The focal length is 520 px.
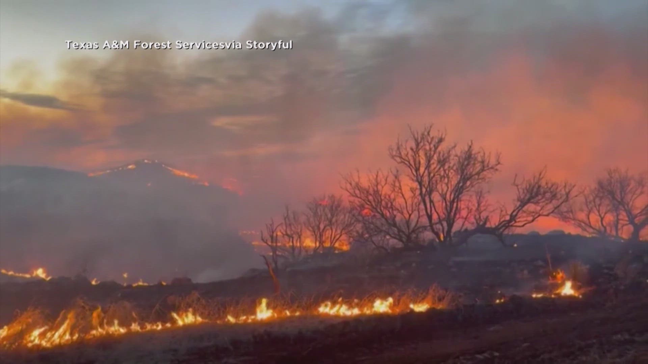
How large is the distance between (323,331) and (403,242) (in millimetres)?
21325

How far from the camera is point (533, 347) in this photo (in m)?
11.7

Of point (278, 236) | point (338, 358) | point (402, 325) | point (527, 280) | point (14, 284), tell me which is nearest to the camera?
point (338, 358)

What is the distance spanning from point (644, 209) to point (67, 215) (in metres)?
75.9

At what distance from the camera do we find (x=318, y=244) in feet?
185

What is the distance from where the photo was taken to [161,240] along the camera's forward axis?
78.2 m

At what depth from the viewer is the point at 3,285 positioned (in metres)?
29.8

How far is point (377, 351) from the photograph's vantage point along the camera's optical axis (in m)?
11.6

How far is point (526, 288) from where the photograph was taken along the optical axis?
22375 millimetres

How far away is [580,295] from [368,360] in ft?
39.4

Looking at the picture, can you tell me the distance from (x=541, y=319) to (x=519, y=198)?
19.3 m

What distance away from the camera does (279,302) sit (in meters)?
15.8

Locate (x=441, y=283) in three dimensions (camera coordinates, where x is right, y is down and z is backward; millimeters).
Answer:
(5545, 4795, -24562)

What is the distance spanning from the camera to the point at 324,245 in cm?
5609

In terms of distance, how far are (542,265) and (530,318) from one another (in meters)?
12.7

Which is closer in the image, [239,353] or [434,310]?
[239,353]

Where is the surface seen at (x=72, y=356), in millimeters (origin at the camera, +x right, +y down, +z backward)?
(-5202, 3606, -10727)

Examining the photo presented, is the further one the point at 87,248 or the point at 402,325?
the point at 87,248

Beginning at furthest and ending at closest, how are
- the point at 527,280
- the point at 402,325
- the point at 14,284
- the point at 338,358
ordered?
the point at 14,284 → the point at 527,280 → the point at 402,325 → the point at 338,358

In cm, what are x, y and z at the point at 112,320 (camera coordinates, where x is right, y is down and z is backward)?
(-536, 353, -1319)

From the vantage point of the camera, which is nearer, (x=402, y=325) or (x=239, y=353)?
(x=239, y=353)

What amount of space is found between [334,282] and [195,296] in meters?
11.7

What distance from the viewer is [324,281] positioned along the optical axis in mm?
26719
